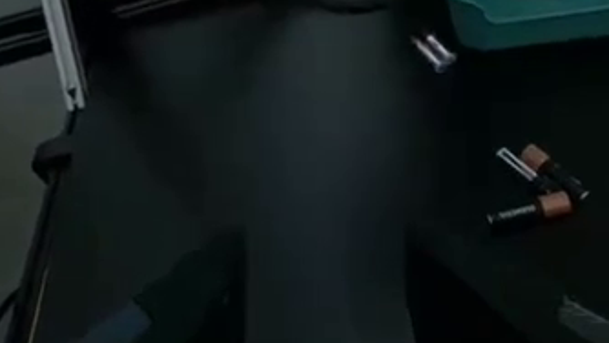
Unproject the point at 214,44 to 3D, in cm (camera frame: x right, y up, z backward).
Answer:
(-9.0, 12.6, -57.9)

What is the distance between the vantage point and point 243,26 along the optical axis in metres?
0.587

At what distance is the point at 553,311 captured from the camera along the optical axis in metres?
0.073

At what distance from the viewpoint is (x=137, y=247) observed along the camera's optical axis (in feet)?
1.461

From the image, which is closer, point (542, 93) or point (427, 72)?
point (542, 93)

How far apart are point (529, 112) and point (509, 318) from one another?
1.308 ft

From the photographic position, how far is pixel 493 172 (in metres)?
0.415

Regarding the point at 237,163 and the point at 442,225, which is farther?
the point at 237,163

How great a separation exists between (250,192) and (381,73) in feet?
0.495

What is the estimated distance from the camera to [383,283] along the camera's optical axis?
0.383 meters

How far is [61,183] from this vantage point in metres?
0.511

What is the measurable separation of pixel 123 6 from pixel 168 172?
0.264 m

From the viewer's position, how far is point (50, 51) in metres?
0.658

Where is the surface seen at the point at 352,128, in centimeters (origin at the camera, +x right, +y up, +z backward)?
(3.7, 3.4, -47.0)

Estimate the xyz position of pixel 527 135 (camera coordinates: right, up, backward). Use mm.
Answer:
(156, 25, -427)

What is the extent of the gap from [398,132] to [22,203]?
1.561 m

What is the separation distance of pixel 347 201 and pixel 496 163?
106 millimetres

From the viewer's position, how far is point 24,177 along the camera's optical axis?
178.3cm

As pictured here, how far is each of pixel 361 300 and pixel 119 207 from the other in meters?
0.216

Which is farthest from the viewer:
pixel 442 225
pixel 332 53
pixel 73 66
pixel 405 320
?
pixel 73 66

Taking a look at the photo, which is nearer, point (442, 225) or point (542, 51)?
point (442, 225)

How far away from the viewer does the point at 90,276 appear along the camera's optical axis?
0.438 meters

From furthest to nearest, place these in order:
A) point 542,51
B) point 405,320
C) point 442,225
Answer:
point 542,51, point 442,225, point 405,320
